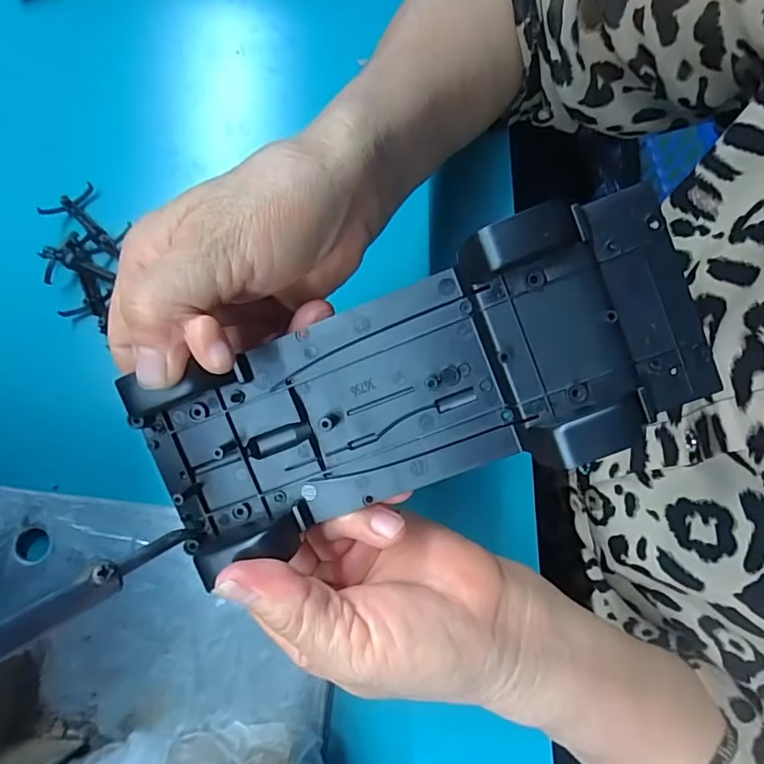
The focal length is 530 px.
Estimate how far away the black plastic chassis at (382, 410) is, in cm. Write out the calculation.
Edge pixels: (168, 491), (686, 285)
True span: about 19.1 cm
Span in pixels = sqrt((686 - 168)^2 + (491 - 285)^2) = 557 px
Depth = focal length * true span / span in pixels = 530 * 19.1 / 557 = 18.2 cm
